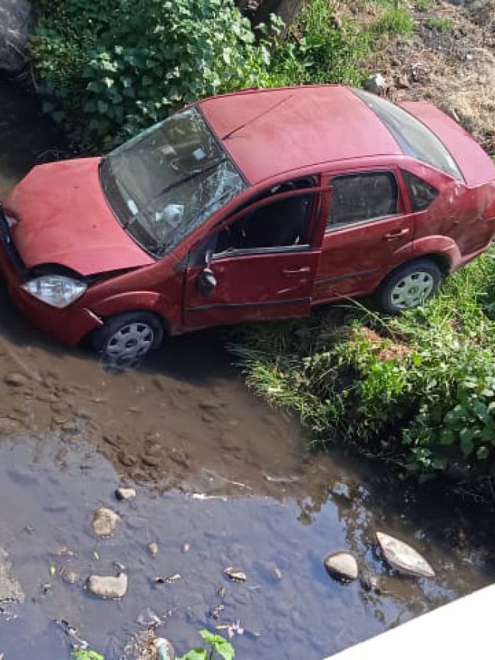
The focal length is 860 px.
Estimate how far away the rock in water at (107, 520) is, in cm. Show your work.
Edges: (111, 509), (98, 535)
True size ≈ 18.8 cm
Size in the image = √((111 − 98)² + (535 − 509)²) = 29 px
Distance from the camera = focal length × true size / size in the image = 860 × 18.8 / 29 = 557.5 cm
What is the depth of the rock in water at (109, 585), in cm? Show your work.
Edges: (86, 587), (128, 585)
True size ≈ 24.6 cm
Size in the image = √((128 − 86)² + (587 − 585)²) = 42 px
Distance from the camera = focal length × true size / size in the image = 860 × 24.6 / 42 = 503.7 cm
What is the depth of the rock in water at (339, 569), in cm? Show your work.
Edges: (324, 567), (359, 567)
True size ≈ 23.3 cm
Size in the image = 359 − 324 = 35 px
Distance from the camera = focal length × true size / size in the image = 860 × 23.3 / 35 = 572.5 cm
